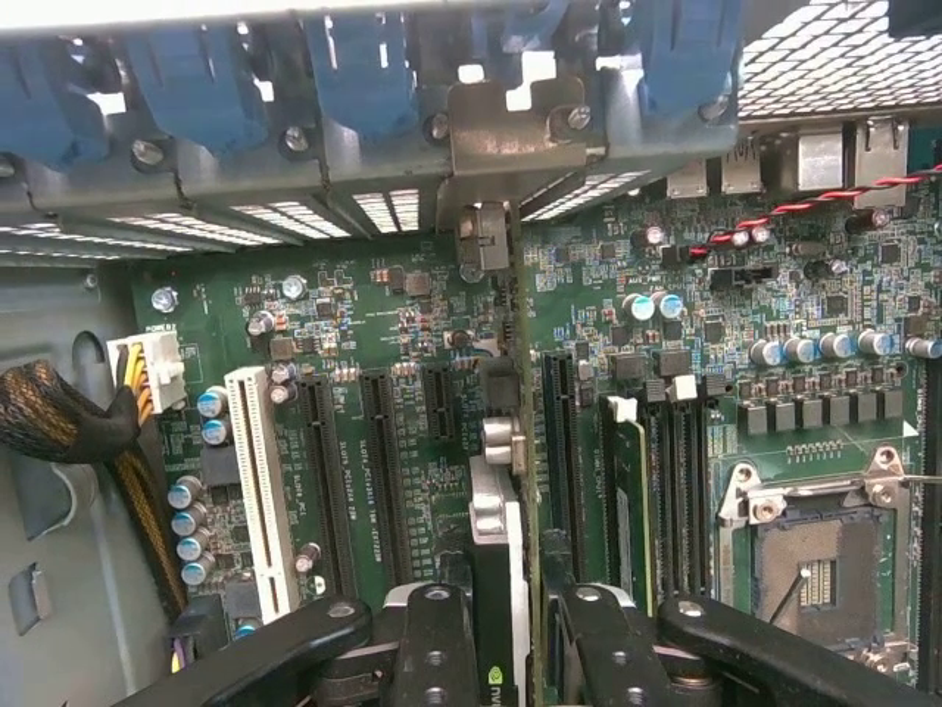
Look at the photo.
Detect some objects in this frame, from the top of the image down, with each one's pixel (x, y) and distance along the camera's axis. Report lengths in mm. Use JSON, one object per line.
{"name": "red black twisted wire", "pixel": [719, 239], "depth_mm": 173}
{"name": "black cable bundle", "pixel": [43, 417], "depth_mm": 124}
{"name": "green motherboard", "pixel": [717, 424], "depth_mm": 209}

